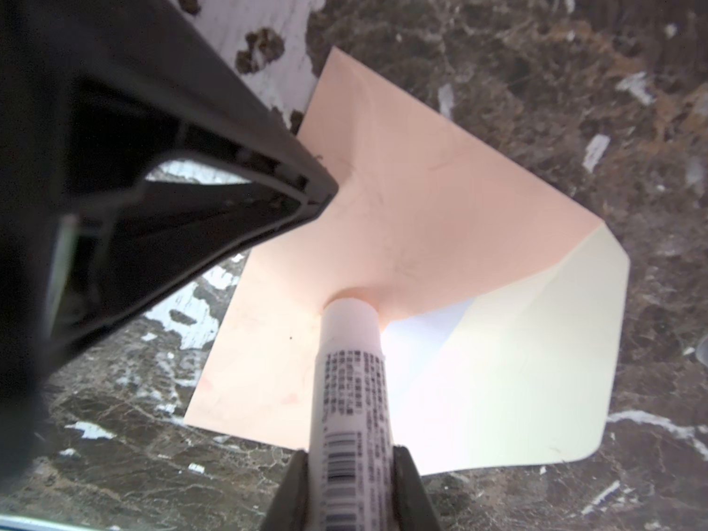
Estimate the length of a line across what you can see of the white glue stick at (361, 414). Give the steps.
True size ≈ 2.2 cm
Edges: (311, 414), (389, 414)
Size in pixels = 389 - 311 = 78 px
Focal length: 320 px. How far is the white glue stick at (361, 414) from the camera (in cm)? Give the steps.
Depth = focal length × true size / size in pixels = 320 × 2.2 / 78 = 9.0 cm
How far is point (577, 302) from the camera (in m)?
0.13
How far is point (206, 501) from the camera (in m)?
0.19
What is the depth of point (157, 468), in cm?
17.0
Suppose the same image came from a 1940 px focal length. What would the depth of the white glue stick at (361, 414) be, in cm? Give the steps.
Depth = focal length × true size / size in pixels = 1940 × 2.2 / 78 = 54.7 cm
